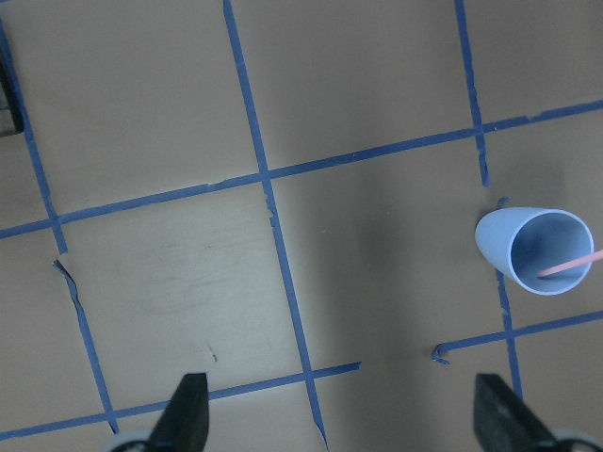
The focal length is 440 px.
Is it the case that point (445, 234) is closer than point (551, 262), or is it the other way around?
point (551, 262)

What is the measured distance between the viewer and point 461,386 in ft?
1.699

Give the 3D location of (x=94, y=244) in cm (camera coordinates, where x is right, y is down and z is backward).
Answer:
(-23.5, 1.9, -49.1)

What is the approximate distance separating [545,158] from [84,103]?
1.673 ft

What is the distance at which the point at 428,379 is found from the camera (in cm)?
51.6

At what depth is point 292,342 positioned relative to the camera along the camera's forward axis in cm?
50.8

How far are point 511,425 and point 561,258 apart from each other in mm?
368

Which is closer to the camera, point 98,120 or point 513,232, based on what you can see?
point 513,232

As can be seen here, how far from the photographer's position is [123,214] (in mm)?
487

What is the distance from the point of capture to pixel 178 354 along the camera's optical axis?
509 mm

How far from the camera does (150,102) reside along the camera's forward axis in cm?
47.2

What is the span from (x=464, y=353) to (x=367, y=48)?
363 millimetres

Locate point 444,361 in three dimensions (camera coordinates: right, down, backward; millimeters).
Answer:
(162, 154, -504)

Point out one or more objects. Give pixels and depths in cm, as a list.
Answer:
- cup [531,253]: 47.4 cm

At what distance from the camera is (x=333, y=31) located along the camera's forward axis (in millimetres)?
465

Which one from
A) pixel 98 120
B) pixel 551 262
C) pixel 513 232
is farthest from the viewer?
pixel 98 120

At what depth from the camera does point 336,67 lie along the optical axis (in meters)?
0.470

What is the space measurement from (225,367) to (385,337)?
0.624ft
